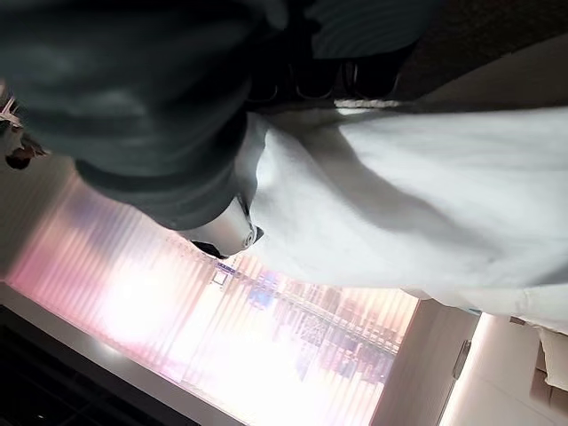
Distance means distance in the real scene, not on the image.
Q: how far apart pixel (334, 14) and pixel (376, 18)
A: The real-world distance between pixel (334, 14) and pixel (376, 18) is approximately 2.8 centimeters.
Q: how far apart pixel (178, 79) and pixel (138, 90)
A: The real-world distance between pixel (178, 79) and pixel (138, 90) is approximately 1.7 centimeters.
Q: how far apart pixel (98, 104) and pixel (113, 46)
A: The real-world distance between pixel (98, 104) and pixel (113, 46) is approximately 2.5 centimeters.
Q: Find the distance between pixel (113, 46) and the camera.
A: Pixel (113, 46) appears at a camera distance of 9.6 centimeters.
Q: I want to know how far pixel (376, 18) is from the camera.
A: The camera sees pixel (376, 18) at a depth of 18.5 centimeters.
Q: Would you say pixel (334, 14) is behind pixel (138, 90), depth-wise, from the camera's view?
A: Yep
